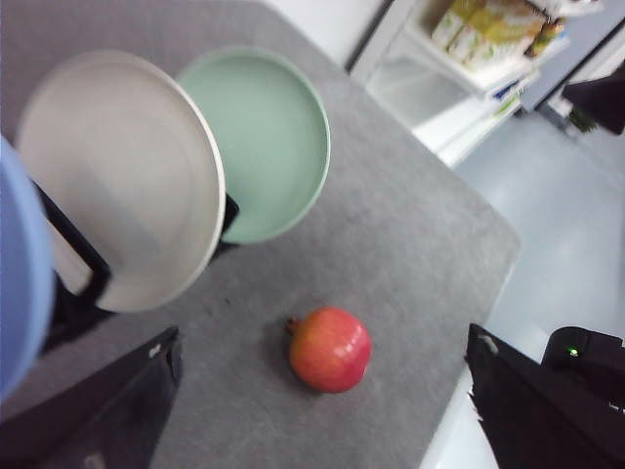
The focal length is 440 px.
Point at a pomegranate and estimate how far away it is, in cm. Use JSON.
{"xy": [330, 346], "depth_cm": 41.7}
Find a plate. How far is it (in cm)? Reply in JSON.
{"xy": [261, 107], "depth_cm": 48.1}
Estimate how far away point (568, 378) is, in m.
0.49
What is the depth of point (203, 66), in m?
0.48
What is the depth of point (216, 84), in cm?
48.5
